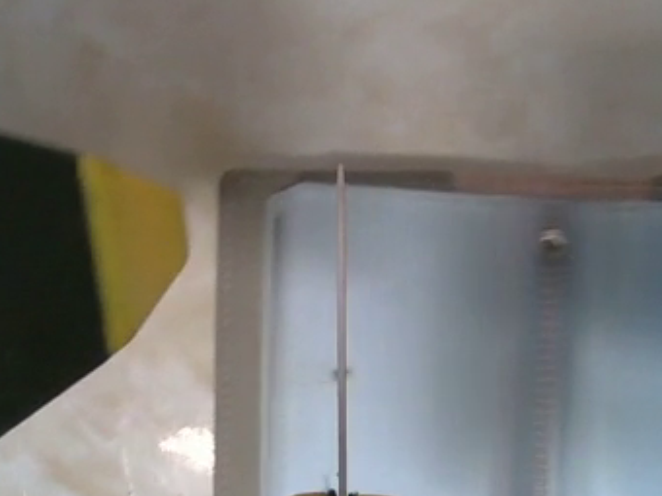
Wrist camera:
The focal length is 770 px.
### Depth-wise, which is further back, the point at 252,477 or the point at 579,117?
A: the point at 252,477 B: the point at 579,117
A: the point at 252,477

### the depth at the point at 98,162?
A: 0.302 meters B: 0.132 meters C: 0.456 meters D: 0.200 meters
B: 0.132 meters

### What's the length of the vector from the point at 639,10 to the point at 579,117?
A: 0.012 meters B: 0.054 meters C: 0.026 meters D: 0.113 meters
C: 0.026 meters

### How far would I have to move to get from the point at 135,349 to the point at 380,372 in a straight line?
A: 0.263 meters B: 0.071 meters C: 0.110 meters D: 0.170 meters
B: 0.071 meters

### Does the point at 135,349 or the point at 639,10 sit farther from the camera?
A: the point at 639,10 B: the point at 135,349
B: the point at 135,349

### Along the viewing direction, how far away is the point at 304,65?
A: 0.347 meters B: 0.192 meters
B: 0.192 meters

